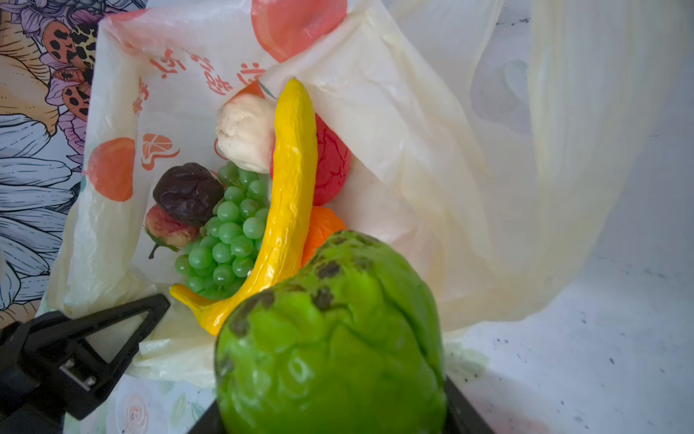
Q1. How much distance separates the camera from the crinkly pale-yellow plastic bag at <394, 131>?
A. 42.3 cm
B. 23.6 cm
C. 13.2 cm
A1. C.

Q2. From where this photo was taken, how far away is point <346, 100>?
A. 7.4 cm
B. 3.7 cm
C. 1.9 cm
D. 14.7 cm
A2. D.

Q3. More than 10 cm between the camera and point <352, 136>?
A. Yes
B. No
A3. A.

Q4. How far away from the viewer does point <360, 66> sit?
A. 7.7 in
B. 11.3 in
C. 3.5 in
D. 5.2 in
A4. D.

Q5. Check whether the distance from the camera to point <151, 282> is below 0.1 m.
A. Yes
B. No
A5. B.

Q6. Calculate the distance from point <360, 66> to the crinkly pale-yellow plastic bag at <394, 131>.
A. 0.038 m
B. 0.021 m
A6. A.

